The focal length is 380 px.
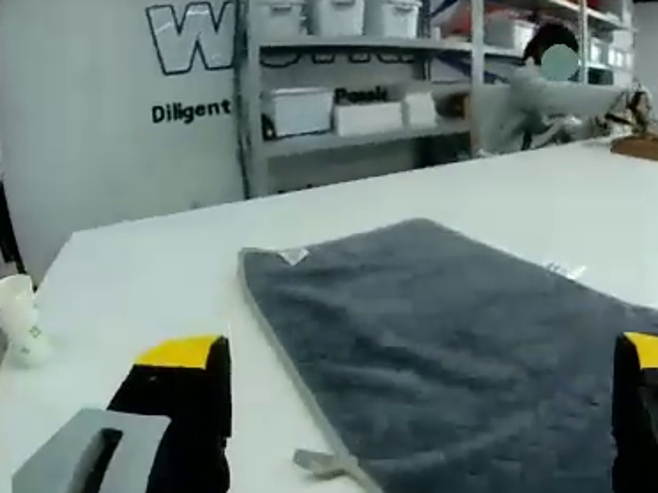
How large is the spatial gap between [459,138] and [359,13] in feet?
5.230

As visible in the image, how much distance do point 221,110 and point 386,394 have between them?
7.690 feet

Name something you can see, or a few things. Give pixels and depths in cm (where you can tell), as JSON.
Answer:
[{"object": "small tag", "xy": [322, 465], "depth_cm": 23.2}, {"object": "person", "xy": [547, 91], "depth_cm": 130.8}, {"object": "small wooden box", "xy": [651, 147], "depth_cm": 88.9}, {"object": "white table", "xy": [165, 265], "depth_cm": 55.1}, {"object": "white paper cup", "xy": [16, 317]}, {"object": "dark grey towel", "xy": [517, 371], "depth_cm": 27.3}]

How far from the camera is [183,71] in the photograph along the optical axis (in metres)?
2.080

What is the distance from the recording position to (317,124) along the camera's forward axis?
7.198ft

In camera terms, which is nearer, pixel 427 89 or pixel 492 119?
pixel 492 119

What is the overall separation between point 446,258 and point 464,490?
335 millimetres

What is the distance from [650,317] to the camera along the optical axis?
281mm

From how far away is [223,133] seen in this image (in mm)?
2336

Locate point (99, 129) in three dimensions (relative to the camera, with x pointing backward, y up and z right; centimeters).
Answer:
(-196.4, 61.9, -148.8)

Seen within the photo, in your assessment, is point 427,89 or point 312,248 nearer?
point 312,248

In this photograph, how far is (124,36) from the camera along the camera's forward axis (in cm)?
182.1

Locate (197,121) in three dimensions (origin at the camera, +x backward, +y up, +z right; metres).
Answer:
(-2.237, 0.756, -0.887)

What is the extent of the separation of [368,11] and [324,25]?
0.370 metres

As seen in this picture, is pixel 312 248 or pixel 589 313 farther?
pixel 312 248

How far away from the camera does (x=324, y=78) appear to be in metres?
2.458

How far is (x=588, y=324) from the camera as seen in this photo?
301mm

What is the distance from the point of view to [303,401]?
29.5 cm
